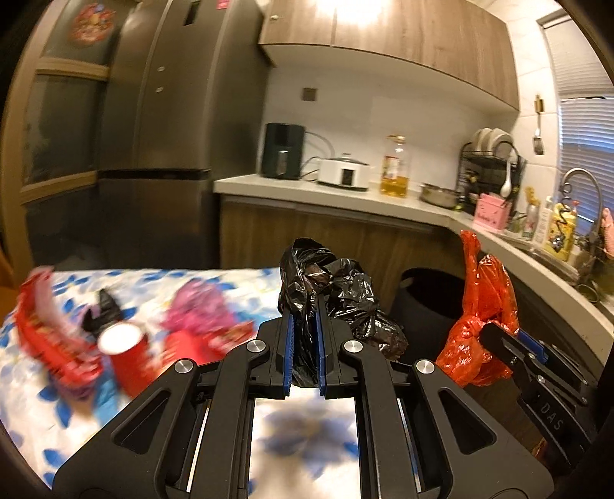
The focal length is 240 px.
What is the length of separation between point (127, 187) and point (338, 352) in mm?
1150

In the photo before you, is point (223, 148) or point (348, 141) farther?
point (348, 141)

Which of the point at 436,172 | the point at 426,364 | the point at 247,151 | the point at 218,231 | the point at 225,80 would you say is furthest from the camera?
the point at 436,172

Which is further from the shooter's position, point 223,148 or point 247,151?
point 247,151

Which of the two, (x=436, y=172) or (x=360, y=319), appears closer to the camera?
(x=360, y=319)

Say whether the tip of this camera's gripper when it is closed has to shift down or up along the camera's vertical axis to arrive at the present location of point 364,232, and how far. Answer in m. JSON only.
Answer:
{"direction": "up", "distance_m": 0.081}

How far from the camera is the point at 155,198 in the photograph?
822mm

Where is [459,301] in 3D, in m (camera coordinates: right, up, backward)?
(0.369, -0.136, -0.457)

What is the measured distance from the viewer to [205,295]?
0.975 ft

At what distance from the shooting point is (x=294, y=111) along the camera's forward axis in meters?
1.287

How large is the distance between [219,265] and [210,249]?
118 millimetres

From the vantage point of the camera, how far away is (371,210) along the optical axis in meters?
0.876

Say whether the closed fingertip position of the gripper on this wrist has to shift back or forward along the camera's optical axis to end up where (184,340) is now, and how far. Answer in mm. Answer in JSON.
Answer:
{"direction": "forward", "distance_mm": 104}

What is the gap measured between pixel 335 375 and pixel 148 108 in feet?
3.604

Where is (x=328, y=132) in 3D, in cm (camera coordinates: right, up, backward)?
(14.3, 68.2, -130.7)

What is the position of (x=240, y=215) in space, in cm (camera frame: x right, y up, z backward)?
(-27.0, 12.1, -95.5)

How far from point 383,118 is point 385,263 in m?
0.919

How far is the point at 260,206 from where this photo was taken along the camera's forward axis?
3.059 feet

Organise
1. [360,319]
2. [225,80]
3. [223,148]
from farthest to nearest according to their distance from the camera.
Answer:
[223,148] → [225,80] → [360,319]

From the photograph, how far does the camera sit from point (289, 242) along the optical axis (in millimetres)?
970

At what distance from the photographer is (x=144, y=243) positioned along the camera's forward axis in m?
0.902

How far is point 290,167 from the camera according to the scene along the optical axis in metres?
1.172

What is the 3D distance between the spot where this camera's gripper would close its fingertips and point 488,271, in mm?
149

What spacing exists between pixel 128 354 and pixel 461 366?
294mm

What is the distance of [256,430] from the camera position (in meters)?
0.189

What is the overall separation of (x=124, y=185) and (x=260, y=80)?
93.2 centimetres

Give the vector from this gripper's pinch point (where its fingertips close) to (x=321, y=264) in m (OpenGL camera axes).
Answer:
(0.010, 0.023, -0.009)
